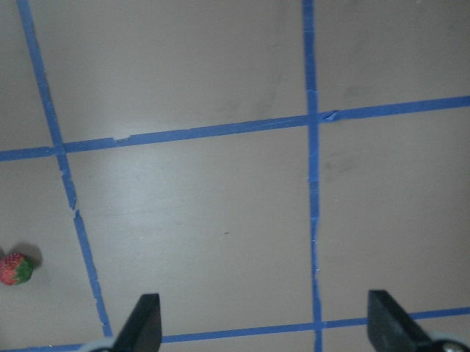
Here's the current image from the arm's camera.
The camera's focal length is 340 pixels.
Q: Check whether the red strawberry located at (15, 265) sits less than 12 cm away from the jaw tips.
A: nope
